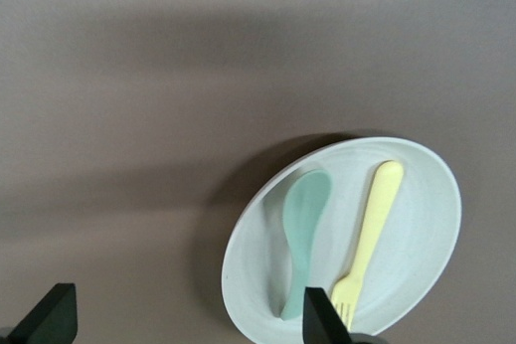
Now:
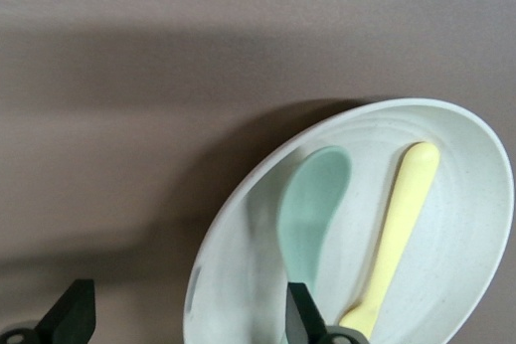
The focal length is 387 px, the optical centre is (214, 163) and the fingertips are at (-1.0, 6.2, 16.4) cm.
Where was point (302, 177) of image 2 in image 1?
[298, 189]
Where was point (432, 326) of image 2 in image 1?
[406, 292]
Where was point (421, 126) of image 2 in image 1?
[388, 151]
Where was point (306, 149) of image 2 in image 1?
[304, 168]
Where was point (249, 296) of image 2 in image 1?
[266, 265]
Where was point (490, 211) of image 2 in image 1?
[445, 209]
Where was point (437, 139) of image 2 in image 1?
[402, 159]
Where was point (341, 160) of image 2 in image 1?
[325, 178]
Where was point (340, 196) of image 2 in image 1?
[326, 200]
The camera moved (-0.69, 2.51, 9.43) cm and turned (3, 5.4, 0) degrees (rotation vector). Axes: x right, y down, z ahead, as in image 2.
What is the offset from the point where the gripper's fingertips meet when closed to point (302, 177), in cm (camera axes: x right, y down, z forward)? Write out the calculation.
In image 1: (298, 189)
Lens distortion: small
Corrected for the turn = (298, 189) rotated by (-3, -5.4, 0) degrees = (261, 209)
Shift in x = 261 − 302 = -41 px
Pixels from centre = 261 − 214 = 47 px
Depth = (focal length × move right − pixels from centre × move ahead) / shift = (387 × (-0.69) − 47 × 9.43) / (-41) = (-267.03 − 443.21) / (-41) = -710.24 / (-41) = 17.3 cm
Right of the camera = (x − centre x) × depth / focal length = (302 − 214) × 17.3 / 387 = 3.9 cm
Down from the camera = (y − centre y) × depth / focal length = (177 − 163) × 17.3 / 387 = 0.6 cm
From the fingertips = (right, down, depth) − fingertips = (3.9, 0.6, 17.3) − (-1.0, 6.2, 16.4) = (4.9, -5.6, 0.9) cm
Would closing now pinch that exact spot? no
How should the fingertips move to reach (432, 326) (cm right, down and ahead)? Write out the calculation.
In image 1: (406, 292)
Lens distortion: small
Corrected for the turn = (406, 292) rotated by (-3, -5.4, 0) degrees = (366, 309)
Shift in x = 366 − 432 = -66 px
Pixels from centre = 366 − 214 = 152 px
Depth = (focal length × move right − pixels from centre × move ahead) / shift = (387 × (-0.69) − 152 × 9.43) / (-66) = (-267.03 − 1433.36) / (-66) = -1700.39 / (-66) = 25.8 cm
Right of the camera ≈ 14.7 cm
Down from the camera ≈ 11.0 cm
From the fingertips = (right, down, depth) − fingertips = (14.7, 11.0, 25.8) − (-1.0, 6.2, 16.4) = (15.7, 4.8, 9.4) cm
Would closing now pinch that exact spot? no
